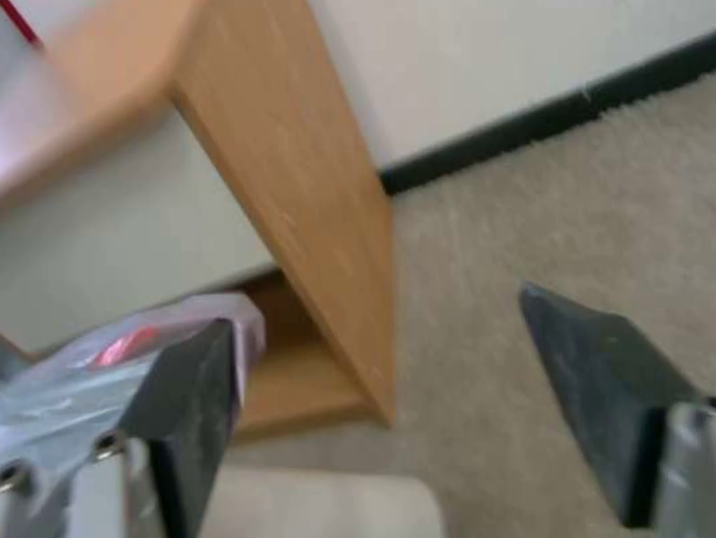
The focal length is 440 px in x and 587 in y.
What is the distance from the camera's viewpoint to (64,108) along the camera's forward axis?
1.289 feet

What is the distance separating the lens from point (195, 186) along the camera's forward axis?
37.6 centimetres

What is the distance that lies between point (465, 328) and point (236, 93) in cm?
40.2

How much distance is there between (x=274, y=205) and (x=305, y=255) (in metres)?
0.055

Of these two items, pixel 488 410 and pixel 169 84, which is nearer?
pixel 169 84

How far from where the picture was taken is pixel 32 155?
1.185ft

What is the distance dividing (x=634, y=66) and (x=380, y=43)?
16.24 inches

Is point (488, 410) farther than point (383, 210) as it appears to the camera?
No

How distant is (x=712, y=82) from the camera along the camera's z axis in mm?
657

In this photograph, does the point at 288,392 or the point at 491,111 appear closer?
the point at 288,392

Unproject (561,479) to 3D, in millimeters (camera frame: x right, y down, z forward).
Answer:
(229, 178, 490)

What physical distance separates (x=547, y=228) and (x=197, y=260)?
1.626 feet

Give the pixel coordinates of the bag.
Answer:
[30,398]

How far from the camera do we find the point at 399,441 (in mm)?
592

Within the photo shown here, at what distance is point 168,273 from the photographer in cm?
45.7

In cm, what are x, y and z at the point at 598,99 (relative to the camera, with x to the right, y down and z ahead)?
(39.8, -21.0, 72.6)

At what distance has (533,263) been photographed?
2.084 ft

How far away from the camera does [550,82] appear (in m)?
0.739
